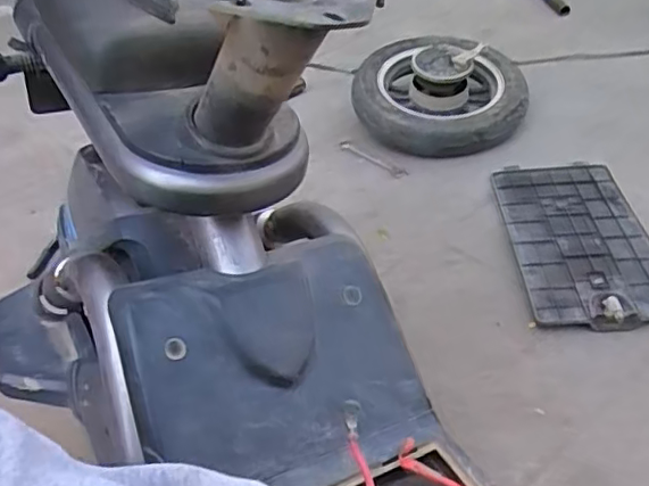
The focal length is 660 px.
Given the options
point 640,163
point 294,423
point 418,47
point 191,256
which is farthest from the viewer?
point 418,47

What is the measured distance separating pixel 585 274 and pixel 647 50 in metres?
0.921

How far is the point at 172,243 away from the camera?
618 millimetres

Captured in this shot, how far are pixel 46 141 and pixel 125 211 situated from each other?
40.42 inches

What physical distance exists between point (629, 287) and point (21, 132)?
133.4 cm

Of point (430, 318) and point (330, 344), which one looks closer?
point (330, 344)

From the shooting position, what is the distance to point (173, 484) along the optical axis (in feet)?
0.860

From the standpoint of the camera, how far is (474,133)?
1320 millimetres

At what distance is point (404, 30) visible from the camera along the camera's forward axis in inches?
72.49

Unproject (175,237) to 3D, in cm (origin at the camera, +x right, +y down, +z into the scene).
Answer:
(-13.8, -0.5, 61.4)

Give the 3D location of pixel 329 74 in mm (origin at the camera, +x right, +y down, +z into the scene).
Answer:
(12, -435, 1722)

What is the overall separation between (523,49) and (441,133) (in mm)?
513

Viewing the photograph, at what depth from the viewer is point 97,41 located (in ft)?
1.757

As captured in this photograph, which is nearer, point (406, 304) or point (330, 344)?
point (330, 344)

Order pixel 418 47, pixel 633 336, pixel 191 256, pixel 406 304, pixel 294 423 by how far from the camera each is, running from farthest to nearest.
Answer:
pixel 418 47 → pixel 406 304 → pixel 633 336 → pixel 191 256 → pixel 294 423

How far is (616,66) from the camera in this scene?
1.598 m

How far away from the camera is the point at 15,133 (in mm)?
1572

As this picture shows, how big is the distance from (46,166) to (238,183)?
3.821ft

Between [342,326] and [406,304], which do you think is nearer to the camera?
[342,326]

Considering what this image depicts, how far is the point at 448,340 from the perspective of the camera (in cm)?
98.0

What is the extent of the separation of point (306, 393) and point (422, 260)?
655 millimetres

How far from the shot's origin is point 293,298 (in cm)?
51.2

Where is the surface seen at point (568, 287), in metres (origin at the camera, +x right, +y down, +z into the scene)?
(0.370, 0.067, 1.010)
